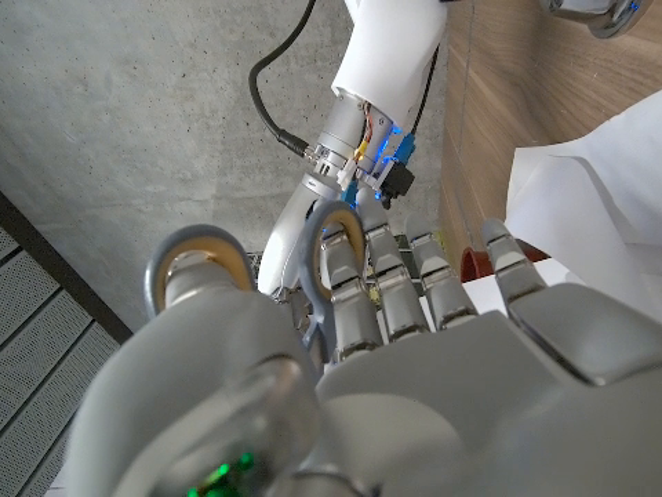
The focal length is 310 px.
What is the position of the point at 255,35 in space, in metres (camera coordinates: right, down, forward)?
(-0.183, -0.495, 0.820)

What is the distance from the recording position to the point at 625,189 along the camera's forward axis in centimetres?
18.7

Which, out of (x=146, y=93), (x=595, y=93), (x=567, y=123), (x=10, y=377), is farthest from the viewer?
(x=10, y=377)

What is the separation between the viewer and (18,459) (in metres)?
1.225

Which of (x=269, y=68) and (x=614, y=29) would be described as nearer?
(x=614, y=29)

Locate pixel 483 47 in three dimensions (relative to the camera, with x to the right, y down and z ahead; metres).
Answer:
(0.253, -0.304, 0.485)

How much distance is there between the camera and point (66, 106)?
101.9 centimetres

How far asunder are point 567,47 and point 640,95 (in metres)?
0.108

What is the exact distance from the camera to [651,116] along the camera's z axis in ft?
0.502

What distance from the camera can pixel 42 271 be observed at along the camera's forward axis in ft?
4.456

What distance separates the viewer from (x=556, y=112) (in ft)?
0.906

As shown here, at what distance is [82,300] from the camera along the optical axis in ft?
4.847

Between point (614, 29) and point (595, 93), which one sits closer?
point (614, 29)

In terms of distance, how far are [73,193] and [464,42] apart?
52.35 inches

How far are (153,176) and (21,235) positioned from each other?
1.971 feet

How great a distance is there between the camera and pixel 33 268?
1.330 metres

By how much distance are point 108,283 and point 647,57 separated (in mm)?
1781

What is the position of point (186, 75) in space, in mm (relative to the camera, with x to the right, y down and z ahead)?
(-384, -433, 906)

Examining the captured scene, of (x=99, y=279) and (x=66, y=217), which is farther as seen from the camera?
(x=99, y=279)

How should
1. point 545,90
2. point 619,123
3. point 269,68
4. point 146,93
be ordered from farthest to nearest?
point 146,93 → point 269,68 → point 545,90 → point 619,123

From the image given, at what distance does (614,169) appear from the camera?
19.4cm

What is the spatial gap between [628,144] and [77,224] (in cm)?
159.0

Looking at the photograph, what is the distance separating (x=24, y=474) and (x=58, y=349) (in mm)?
396
